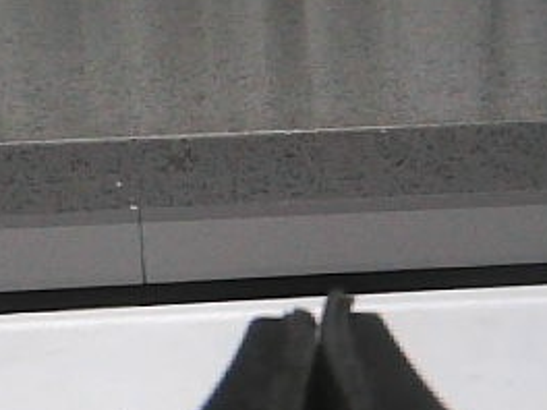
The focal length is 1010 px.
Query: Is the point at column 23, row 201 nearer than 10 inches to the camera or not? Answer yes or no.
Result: No
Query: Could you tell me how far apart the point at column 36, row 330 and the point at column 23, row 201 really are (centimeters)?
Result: Around 6.7 centimeters
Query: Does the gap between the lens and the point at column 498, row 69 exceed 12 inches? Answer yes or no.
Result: Yes
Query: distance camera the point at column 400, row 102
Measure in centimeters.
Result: Around 54.3 centimeters
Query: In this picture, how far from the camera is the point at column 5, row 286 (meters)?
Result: Around 0.553 meters
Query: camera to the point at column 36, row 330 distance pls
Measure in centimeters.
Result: Around 53.3 centimeters
